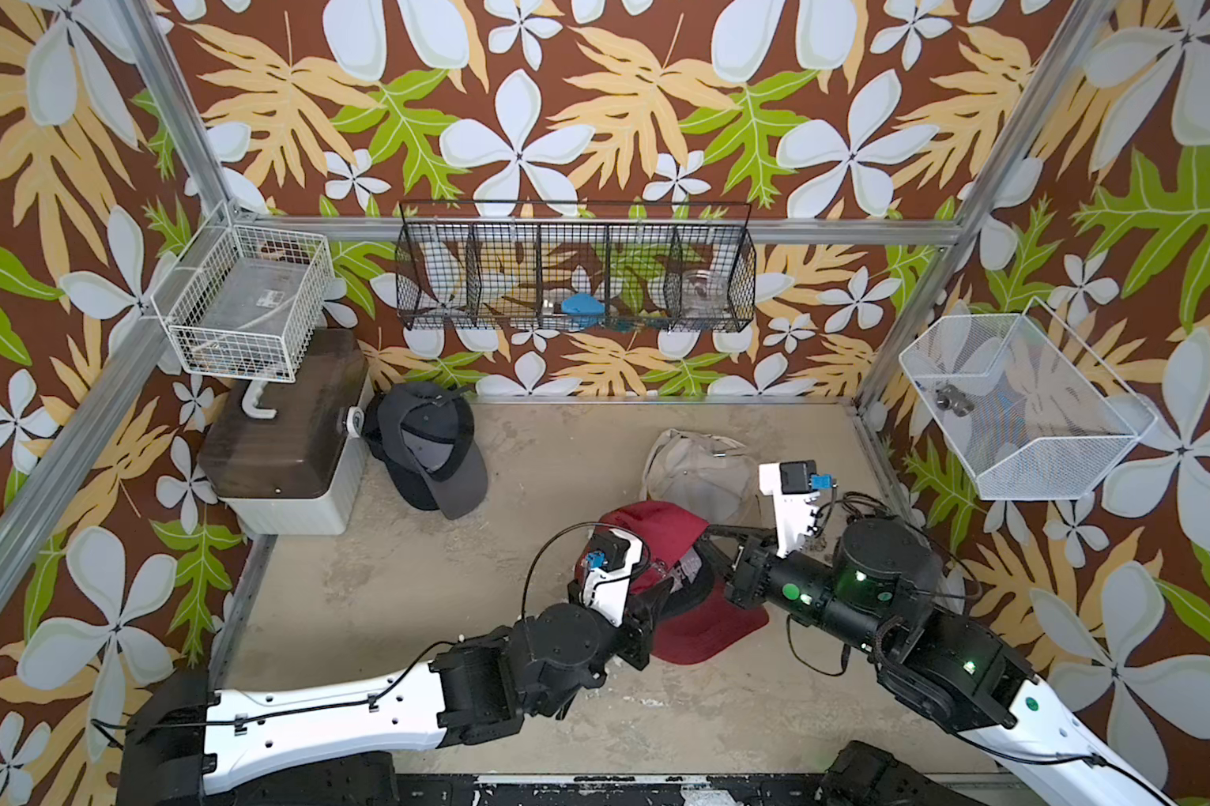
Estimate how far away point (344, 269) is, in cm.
102.5
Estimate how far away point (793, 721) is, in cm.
83.3
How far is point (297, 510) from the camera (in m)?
0.95
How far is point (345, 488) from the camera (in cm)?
100.9
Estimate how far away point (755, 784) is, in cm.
78.3
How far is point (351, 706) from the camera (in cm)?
47.1
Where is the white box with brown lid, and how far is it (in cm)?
(279, 456), 93.5 cm
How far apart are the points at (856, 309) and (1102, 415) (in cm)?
47.2
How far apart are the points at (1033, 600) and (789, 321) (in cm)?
59.8
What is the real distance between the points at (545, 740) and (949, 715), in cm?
53.1
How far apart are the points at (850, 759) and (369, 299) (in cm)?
103.0
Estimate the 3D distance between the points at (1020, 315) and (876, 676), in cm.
66.7
